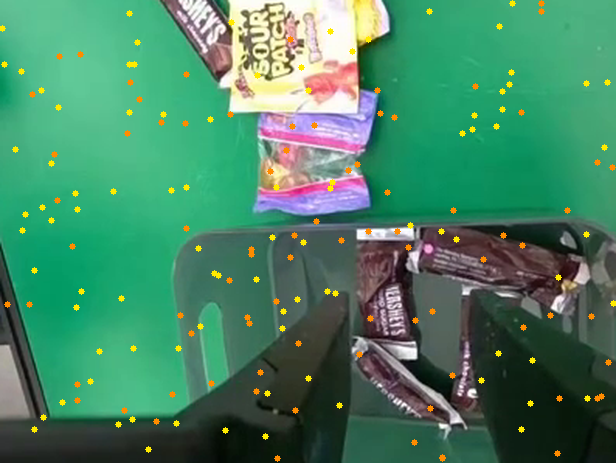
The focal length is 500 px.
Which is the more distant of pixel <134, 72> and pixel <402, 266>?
pixel <134, 72>
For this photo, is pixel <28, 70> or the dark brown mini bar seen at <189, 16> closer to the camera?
the dark brown mini bar seen at <189, 16>
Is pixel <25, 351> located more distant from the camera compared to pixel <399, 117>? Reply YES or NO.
YES
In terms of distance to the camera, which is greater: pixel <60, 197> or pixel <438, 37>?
pixel <60, 197>
